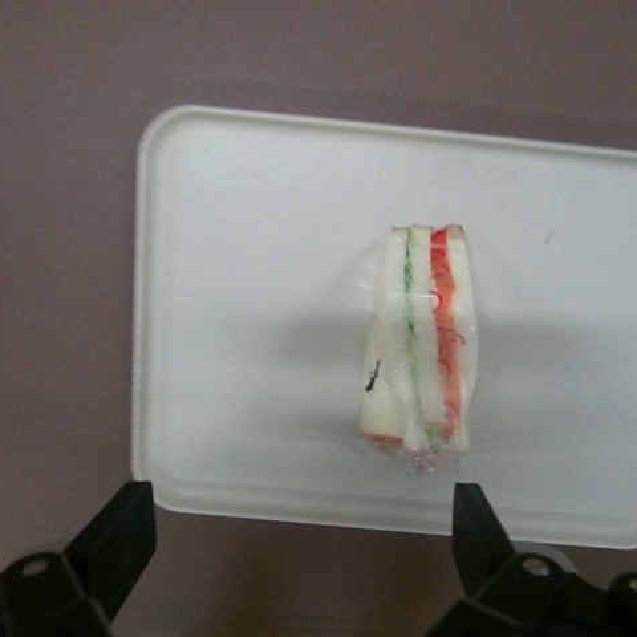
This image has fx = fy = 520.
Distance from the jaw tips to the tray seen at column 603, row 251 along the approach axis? 17.8 cm
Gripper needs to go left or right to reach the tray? right
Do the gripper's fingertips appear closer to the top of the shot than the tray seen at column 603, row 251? no
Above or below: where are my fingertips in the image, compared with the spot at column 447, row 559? above
